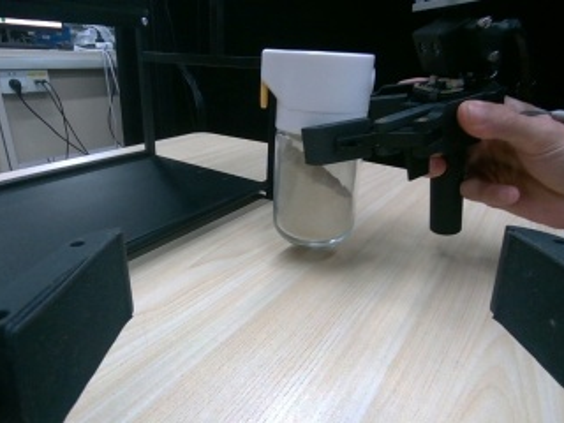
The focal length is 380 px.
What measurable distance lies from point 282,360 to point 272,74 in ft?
0.577

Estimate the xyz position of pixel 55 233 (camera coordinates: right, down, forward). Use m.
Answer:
(-0.170, 0.017, 0.285)

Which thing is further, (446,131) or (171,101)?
(171,101)

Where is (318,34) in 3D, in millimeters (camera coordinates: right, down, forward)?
(107, -524, 1129)

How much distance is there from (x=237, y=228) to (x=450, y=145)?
0.174 m

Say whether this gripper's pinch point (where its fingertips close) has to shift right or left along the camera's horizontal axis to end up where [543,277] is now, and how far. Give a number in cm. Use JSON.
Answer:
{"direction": "right", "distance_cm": 4.5}

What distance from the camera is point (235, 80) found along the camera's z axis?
52.60 inches

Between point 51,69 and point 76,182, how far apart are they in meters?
1.415

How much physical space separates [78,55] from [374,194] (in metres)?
1.604

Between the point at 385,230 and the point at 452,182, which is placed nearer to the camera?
the point at 452,182

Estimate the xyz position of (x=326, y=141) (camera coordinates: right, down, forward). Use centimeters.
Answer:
(2.8, -4.4, 24.1)

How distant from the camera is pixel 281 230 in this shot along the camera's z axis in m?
0.284

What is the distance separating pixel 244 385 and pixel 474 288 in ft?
0.547

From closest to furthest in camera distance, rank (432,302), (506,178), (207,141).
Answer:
1. (432,302)
2. (506,178)
3. (207,141)

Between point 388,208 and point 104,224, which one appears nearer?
point 104,224

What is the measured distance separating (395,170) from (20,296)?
47.7 cm

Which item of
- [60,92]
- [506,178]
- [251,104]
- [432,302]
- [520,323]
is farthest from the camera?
[60,92]

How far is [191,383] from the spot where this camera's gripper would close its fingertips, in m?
0.106

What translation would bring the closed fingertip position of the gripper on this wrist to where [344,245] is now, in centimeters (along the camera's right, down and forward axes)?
(4.0, 1.9, 18.6)

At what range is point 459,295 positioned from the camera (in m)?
0.245

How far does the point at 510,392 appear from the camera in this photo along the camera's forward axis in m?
0.176

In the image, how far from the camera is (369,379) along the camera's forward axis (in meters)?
0.180

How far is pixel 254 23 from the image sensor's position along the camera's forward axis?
1.224 metres

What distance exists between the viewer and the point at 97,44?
1807 millimetres

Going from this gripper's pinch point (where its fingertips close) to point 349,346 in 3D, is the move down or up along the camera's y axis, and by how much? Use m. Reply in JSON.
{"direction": "down", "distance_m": 0.063}

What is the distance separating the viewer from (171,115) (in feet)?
4.725

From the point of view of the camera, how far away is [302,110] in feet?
0.816
